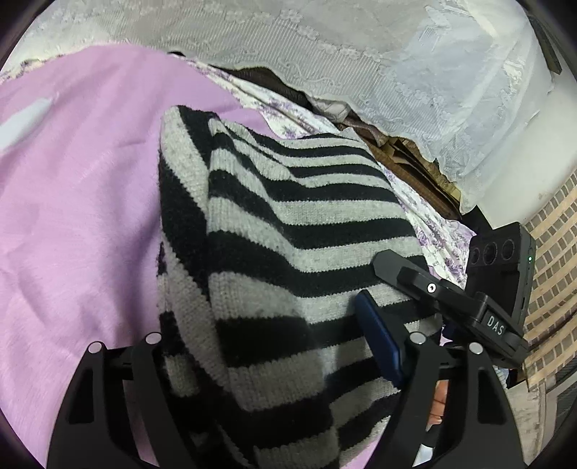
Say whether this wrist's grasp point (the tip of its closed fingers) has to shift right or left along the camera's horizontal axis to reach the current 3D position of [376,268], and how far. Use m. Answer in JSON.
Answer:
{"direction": "right", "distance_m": 0.053}

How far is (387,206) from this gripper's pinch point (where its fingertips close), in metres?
0.090

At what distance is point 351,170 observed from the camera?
150 millimetres

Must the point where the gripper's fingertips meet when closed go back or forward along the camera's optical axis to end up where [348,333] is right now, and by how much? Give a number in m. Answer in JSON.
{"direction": "back", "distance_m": 0.025}

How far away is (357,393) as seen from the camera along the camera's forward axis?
9.1 centimetres

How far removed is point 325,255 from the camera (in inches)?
4.60

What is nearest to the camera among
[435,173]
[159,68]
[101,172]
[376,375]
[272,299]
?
[272,299]

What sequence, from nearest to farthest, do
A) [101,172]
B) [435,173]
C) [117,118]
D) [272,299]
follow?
1. [272,299]
2. [101,172]
3. [117,118]
4. [435,173]

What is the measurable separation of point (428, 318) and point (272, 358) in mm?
113

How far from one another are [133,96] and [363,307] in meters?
0.326

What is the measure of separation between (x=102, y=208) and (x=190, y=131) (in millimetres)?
85

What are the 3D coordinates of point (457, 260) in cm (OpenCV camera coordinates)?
(44.5, 6.1, 44.9)

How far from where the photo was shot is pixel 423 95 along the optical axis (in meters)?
0.425

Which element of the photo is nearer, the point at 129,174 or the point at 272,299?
the point at 272,299

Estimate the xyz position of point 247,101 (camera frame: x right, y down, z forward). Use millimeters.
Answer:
(-70, -242, 343)

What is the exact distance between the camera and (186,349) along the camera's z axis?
64 mm

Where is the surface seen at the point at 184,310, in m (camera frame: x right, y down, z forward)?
(-0.034, 0.024, 0.066)

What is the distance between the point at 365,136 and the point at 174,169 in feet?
2.037

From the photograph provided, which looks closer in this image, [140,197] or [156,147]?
[140,197]

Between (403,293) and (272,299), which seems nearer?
(272,299)

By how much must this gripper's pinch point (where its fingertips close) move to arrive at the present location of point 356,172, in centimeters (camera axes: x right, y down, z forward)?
(5.1, -8.1, 1.9)

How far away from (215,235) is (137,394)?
0.059 metres

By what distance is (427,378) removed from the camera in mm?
48

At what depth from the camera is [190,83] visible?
267 mm

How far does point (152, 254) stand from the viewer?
0.408 feet

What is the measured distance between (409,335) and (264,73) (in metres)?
0.581

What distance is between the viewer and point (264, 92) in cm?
38.7
